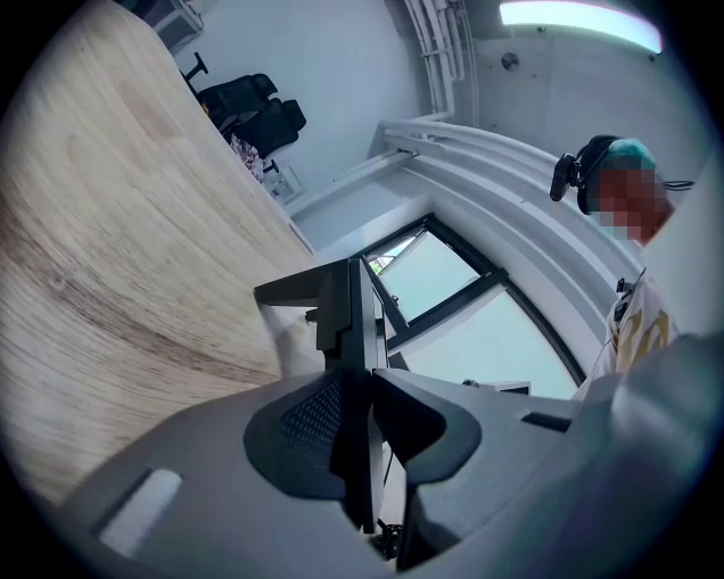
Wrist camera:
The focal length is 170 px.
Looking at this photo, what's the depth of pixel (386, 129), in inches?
About 68.2 in
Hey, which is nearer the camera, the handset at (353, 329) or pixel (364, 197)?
The handset at (353, 329)
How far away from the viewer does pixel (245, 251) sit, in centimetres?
About 16.6 cm
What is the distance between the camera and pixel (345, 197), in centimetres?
About 192.3 cm
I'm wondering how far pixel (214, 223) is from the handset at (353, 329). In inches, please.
About 6.5 in
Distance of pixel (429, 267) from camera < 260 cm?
Yes
